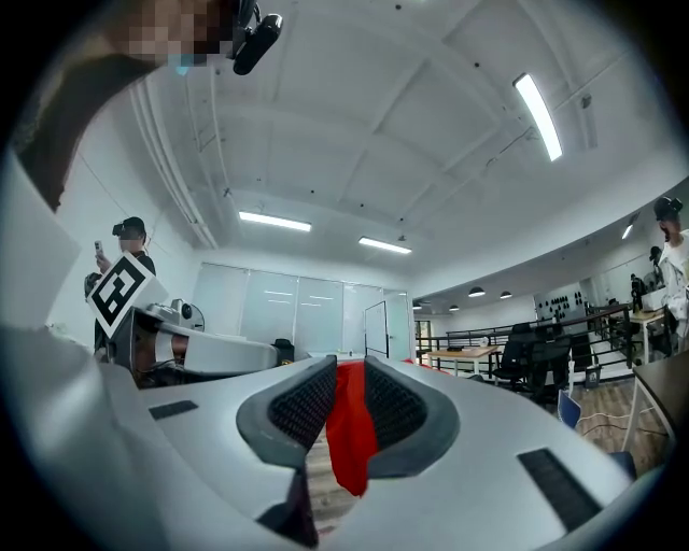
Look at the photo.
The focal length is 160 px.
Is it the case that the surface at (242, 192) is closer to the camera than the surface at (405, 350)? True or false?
True
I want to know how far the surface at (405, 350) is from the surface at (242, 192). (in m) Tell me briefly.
It comes to 5.52 m.
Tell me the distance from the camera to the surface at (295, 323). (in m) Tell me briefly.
The camera is 3.38 m from the surface at (295, 323).
